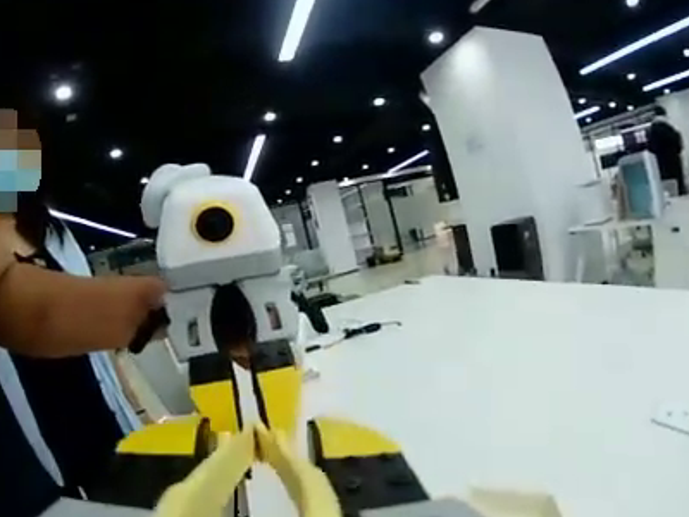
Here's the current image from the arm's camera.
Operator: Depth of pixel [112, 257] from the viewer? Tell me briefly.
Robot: Depth: 4.33m.
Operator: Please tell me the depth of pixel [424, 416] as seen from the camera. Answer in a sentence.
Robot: I'd estimate 0.64m.
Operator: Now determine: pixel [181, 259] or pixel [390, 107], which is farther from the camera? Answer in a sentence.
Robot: My answer is pixel [390, 107].
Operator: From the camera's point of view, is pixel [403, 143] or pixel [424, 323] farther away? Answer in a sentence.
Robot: Pixel [403, 143] is deeper.
